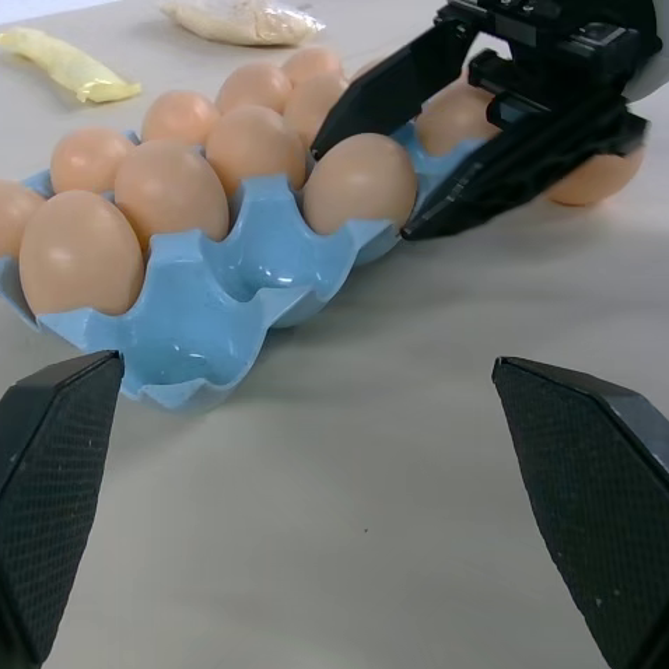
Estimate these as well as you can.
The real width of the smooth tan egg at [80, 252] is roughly 1.5 in.
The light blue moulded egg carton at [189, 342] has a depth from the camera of 6.9 in.
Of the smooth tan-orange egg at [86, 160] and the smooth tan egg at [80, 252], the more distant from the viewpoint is the smooth tan-orange egg.
